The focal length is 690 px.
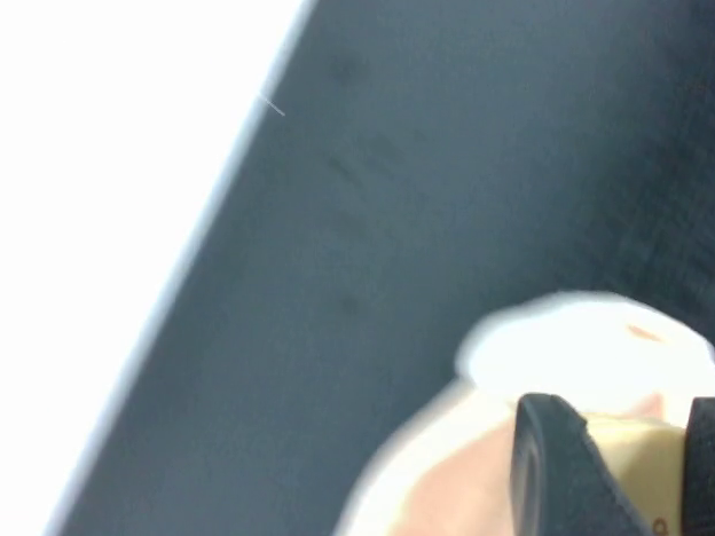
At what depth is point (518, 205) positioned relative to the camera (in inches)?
11.14

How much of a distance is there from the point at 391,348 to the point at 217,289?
81 millimetres

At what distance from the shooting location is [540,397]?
0.11 metres

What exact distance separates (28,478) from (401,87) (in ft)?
0.77

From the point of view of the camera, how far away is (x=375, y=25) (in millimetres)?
315

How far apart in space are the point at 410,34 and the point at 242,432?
18.7 centimetres

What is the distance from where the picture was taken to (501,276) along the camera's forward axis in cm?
27.8

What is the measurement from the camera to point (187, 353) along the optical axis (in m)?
0.30

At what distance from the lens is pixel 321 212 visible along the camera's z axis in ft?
0.98

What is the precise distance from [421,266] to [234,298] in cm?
8.1

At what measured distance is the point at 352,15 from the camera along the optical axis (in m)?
0.32

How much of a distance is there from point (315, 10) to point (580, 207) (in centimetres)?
15.0

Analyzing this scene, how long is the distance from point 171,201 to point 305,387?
0.346 feet

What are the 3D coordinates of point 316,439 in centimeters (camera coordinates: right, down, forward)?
(-1.6, 6.9, 27.7)

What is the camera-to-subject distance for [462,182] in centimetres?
29.0

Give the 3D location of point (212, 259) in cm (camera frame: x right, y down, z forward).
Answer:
(-6.3, -0.4, 30.4)

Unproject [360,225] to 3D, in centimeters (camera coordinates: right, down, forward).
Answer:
(0.1, -1.8, 29.5)

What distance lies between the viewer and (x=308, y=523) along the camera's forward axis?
0.883 feet
